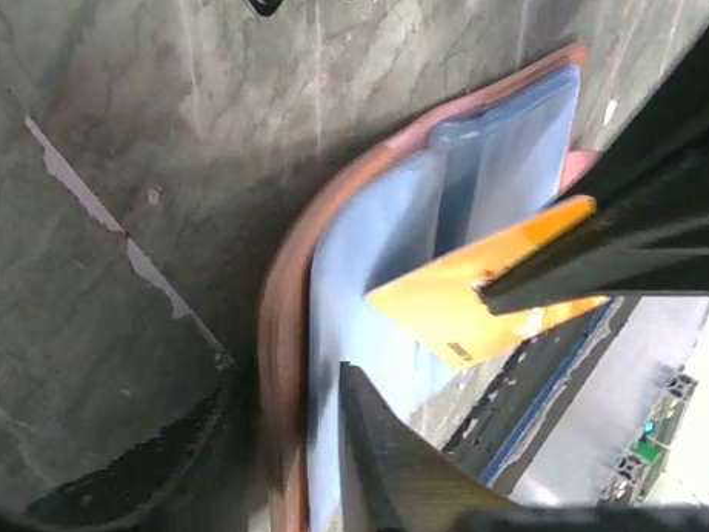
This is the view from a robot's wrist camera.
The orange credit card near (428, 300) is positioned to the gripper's right.
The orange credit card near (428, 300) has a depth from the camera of 171 mm.
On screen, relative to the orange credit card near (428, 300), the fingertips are lower.
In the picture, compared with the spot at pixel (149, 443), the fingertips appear higher.
